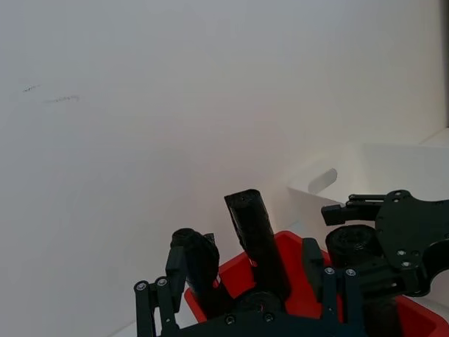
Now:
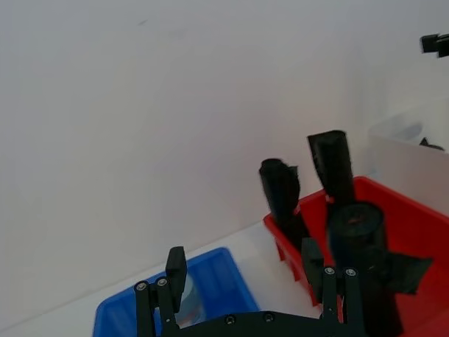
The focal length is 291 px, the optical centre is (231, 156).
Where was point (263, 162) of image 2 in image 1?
[174, 234]
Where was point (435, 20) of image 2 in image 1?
[335, 74]
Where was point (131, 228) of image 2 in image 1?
[27, 325]
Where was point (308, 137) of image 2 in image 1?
[225, 198]
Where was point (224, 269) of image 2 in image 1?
out of view
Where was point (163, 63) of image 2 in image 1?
[60, 130]
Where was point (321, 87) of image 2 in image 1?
[238, 142]
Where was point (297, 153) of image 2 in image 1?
[220, 210]
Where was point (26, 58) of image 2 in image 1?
out of view
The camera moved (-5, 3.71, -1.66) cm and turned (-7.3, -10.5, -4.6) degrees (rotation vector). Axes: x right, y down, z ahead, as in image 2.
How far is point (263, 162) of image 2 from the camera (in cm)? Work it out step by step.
Match in image 1: (174, 234)
Lens distortion: small
Corrected for the turn = (174, 234) rotated by (7.3, 10.5, 4.6) degrees = (224, 192)
Shift in x = 224 − 263 = -39 px
Pixels from centre = 224 − 231 = -7 px
Depth = (focal length × move right − pixels from centre × move ahead) / shift = (291 × (-5) − (-7) × (-1.66)) / (-39) = (-1455 − 11.62) / (-39) = -1466.62 / (-39) = 37.6 cm
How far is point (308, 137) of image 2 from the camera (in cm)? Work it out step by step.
Match in image 1: (225, 198)
Lens distortion: small
Corrected for the turn = (225, 198) rotated by (7.3, 10.5, 4.6) degrees = (277, 162)
Shift in x = 277 − 308 = -31 px
Pixels from centre = 277 − 231 = 46 px
Depth = (focal length × move right − pixels from centre × move ahead) / shift = (291 × (-5) − 46 × (-1.66)) / (-31) = (-1455 − (-76.36)) / (-31) = -1378.64 / (-31) = 44.5 cm
